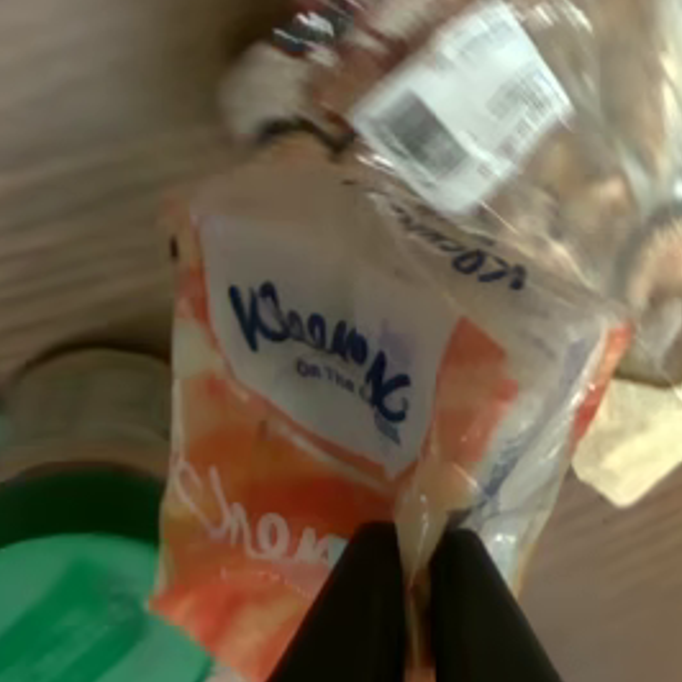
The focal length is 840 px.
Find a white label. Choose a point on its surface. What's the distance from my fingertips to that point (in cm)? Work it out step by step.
Where the fingertips would meet: at (426, 569), depth ≈ 9.5 cm
White label: at (455, 116), depth ≈ 20.7 cm
Ahead = object depth - fingertip depth = 20.7 - 9.5 = 11.2 cm
Right of the fingertips ≈ 0.7 cm
Down from the fingertips ≈ -7.1 cm
Distance = √(ahead² + right² + down²) = √(11.2² + 0.7² + (-7.1)²) = 13.3 cm
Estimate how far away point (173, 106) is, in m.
0.226
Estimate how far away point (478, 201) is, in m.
0.217
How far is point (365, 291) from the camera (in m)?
0.096
